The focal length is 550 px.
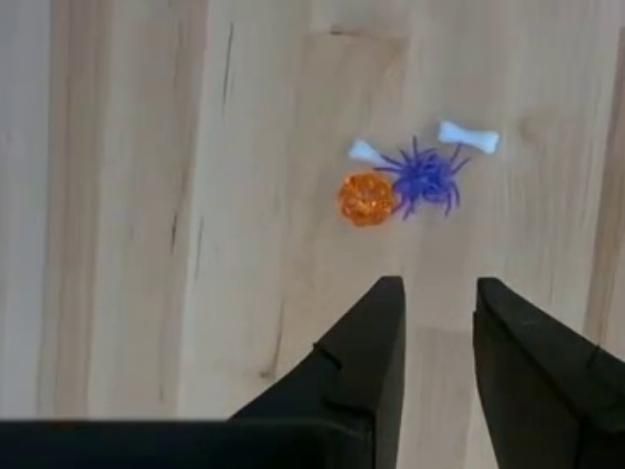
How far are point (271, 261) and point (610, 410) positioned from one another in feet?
0.656

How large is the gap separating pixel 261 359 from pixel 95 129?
0.421 ft

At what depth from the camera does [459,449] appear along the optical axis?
23.7 cm

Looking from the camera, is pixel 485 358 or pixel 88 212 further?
pixel 88 212

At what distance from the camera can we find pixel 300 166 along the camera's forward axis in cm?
24.2

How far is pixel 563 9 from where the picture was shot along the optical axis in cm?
21.0

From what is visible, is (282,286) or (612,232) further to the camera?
(282,286)

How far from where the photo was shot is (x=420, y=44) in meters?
0.225

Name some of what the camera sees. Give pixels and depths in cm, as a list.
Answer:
- orange pumpkin [361,198]: 23.3 cm
- purple spider [422,176]: 22.8 cm

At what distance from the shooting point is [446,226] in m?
0.230

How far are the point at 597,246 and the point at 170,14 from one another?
21.1 centimetres

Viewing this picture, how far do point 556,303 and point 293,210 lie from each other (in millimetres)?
120

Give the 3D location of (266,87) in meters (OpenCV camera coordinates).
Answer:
(-0.019, -0.064, 0.243)

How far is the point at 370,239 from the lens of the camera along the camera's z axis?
0.238 meters

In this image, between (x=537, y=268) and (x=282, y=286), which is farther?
(x=282, y=286)

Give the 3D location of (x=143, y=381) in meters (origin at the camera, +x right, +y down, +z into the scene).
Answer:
(-0.076, 0.068, 0.270)

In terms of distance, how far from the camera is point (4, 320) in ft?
0.930

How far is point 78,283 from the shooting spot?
273 millimetres
